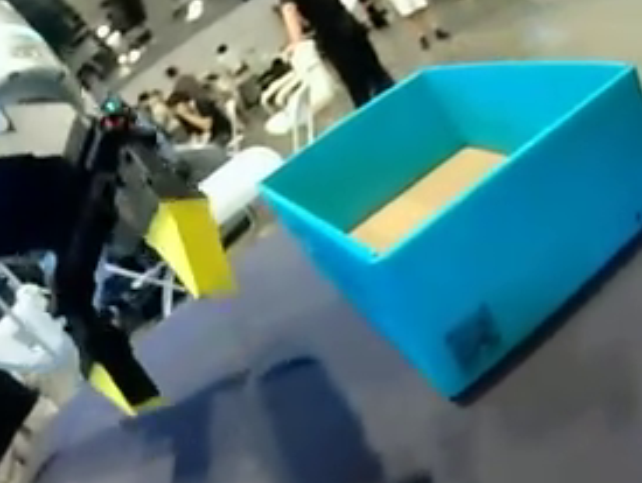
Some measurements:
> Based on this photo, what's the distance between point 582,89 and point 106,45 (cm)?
Approx. 716.7 cm
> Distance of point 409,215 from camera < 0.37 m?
No
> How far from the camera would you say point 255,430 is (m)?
Approx. 0.464 m
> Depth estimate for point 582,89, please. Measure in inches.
Approx. 16.3 in
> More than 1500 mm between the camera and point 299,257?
No
